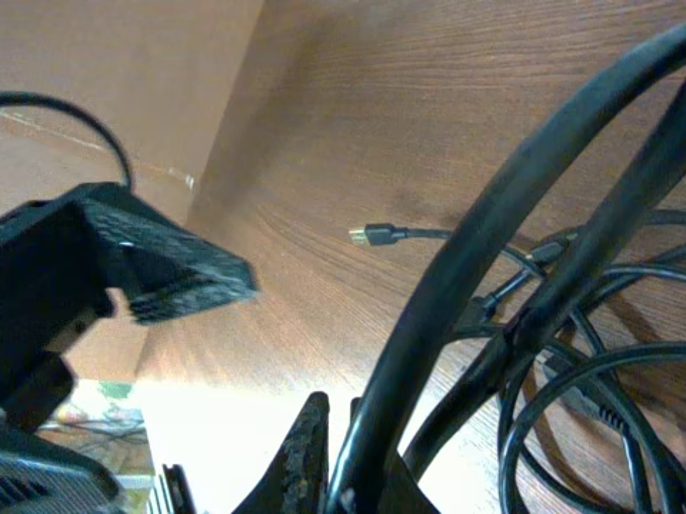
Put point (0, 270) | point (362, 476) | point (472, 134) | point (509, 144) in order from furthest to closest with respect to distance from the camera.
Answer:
1. point (472, 134)
2. point (509, 144)
3. point (0, 270)
4. point (362, 476)

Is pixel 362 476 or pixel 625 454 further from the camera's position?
pixel 625 454

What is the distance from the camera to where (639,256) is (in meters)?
0.206

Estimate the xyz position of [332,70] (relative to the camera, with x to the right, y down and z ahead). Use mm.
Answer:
(-12, -209, 517)

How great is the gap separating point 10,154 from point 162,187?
0.720ft

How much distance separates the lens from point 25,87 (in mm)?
675

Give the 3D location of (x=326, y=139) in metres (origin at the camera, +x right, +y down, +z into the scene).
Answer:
(-0.017, -0.124, 0.486)

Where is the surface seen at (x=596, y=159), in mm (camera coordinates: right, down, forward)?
(129, -50, 234)

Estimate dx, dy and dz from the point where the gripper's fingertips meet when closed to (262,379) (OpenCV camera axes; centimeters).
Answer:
(-8.0, 8.7, 36.7)

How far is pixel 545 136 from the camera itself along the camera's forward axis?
6.7cm

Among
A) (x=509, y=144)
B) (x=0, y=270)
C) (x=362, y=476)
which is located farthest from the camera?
(x=509, y=144)

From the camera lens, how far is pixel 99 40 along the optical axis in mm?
704

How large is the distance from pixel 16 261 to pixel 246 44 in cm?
75.2

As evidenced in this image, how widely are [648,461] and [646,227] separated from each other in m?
0.099

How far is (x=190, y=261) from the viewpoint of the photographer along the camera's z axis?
17.7 centimetres

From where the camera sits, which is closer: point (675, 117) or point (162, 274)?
point (675, 117)

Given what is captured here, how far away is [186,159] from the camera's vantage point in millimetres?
812

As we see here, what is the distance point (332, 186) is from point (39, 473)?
365 millimetres

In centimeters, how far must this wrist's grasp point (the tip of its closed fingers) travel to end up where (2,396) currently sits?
14.2

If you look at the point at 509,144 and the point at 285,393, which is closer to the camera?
the point at 509,144

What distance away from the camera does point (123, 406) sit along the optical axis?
2.366 metres

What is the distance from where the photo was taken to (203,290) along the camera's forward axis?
18.7cm

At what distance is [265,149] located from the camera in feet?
2.049

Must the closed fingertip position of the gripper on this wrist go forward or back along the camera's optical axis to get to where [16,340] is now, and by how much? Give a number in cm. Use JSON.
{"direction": "forward", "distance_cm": 7.5}

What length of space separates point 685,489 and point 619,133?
0.158 m

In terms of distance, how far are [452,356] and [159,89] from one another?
69.7 cm

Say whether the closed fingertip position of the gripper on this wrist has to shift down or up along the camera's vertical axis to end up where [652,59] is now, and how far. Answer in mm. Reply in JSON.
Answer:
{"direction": "up", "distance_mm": 65}
